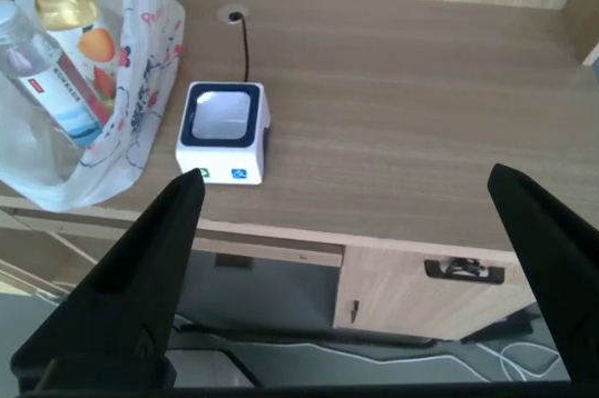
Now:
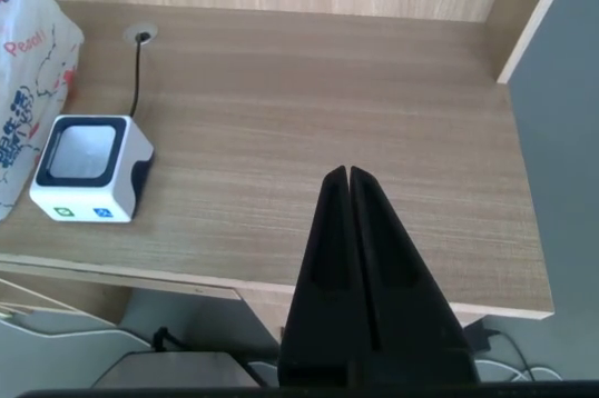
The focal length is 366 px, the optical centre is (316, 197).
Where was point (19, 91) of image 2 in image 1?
[149, 60]
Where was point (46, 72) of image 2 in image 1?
[161, 45]
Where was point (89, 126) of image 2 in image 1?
[223, 91]
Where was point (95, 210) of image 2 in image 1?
[232, 171]
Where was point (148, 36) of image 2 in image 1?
[240, 16]
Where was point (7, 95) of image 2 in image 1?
[141, 62]
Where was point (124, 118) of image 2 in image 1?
[256, 85]
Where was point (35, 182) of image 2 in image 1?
[180, 143]
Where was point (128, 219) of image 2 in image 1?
[260, 181]
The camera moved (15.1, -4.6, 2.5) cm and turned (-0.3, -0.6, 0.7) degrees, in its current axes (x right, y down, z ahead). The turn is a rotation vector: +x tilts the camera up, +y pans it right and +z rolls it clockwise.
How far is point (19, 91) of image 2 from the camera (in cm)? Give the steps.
Same point in image 1: (149, 60)
Lens distortion: small
Corrected for the turn = (149, 60) rotated by (0.3, 0.6, -0.7) degrees = (152, 60)
Disparity in x = 152 - 19 = 133 px
Pixels from centre = 152 - 316 = -164 px
Depth = (focal length · move right - pixels from centre · move ahead) / disparity = (366 · 15.1 - (-164) · 2.5) / 133 = (5526.6 - (-410)) / 133 = 5936.6 / 133 = 44.6 cm
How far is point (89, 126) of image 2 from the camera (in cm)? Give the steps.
Same point in image 1: (223, 91)
Lens distortion: small
Corrected for the turn = (223, 91) rotated by (0.3, 0.6, -0.7) degrees = (226, 90)
Disparity in x = 226 - 89 = 137 px
Pixels from centre = 226 - 316 = -90 px
Depth = (focal length · move right - pixels from centre · move ahead) / disparity = (366 · 15.1 - (-90) · 2.5) / 137 = (5526.6 - (-225)) / 137 = 5751.6 / 137 = 42.0 cm
